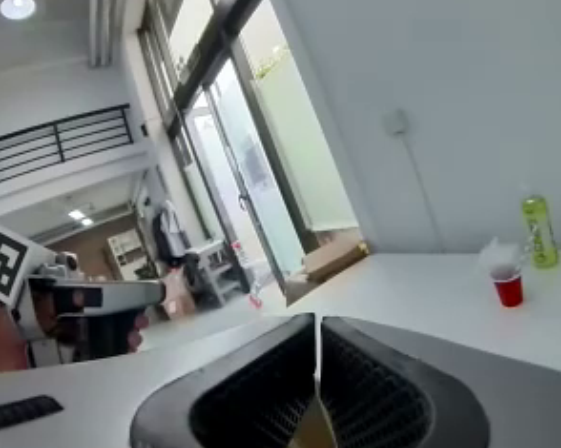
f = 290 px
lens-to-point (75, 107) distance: 4.5 m
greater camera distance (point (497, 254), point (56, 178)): point (56, 178)
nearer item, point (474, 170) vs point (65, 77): point (474, 170)
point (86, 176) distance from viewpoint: 4.4 m
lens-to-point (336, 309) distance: 0.9 m
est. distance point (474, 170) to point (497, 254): 0.3 m
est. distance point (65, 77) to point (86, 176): 2.0 m
